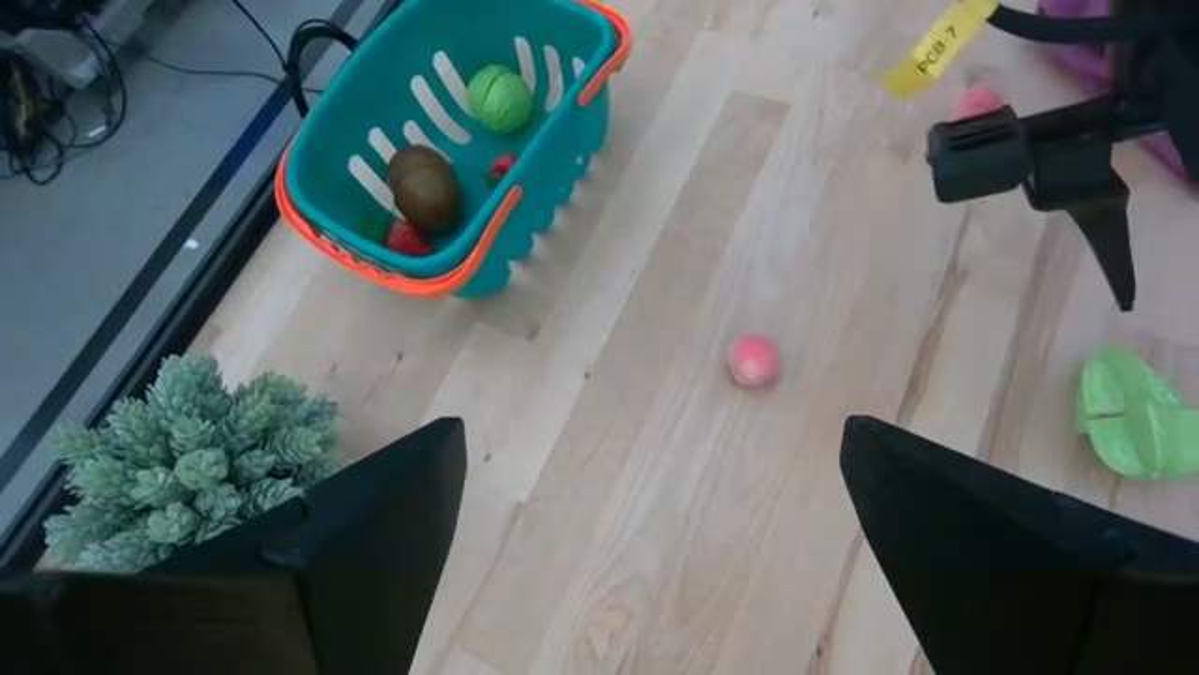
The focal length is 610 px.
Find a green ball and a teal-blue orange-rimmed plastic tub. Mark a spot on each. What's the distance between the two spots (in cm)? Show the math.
Green ball: pixel (497, 90), depth ≈ 45.5 cm
Teal-blue orange-rimmed plastic tub: pixel (394, 102), depth ≈ 44.0 cm
Difference across the image ≈ 7.4 cm
Depth difference = 45.5 - 44.0 = 1.5 cm
Distance = √(difference across the image² + depth difference²) = √(7.4² + 1.5²) = 7.6 cm
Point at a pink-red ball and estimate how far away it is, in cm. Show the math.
Location: (755, 362)
Edge pixels: (754, 334), (754, 387)
Size in the image = 387 - 334 = 53 px
Physical size ≈ 3.2 cm
Depth = focal length · physical size / size in the image = 610 · 3.2 / 53 = 36.8 cm
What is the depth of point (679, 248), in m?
0.431
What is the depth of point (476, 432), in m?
0.407
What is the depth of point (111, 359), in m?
1.508
